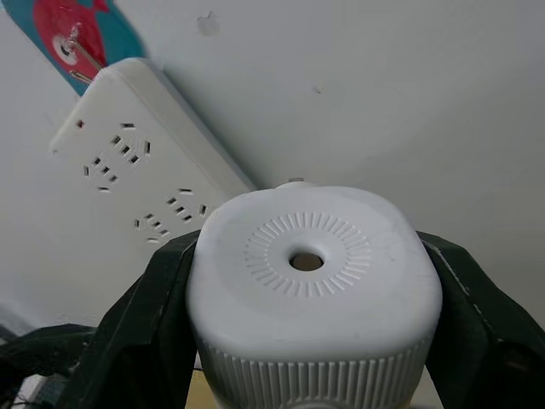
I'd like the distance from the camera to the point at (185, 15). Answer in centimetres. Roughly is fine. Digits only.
16

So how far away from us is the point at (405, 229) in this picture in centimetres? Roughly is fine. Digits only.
8

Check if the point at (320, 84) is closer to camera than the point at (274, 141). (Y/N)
Y

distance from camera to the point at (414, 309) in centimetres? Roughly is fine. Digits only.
6

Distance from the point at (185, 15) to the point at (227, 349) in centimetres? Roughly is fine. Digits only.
16

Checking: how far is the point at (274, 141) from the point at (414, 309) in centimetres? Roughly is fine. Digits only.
14

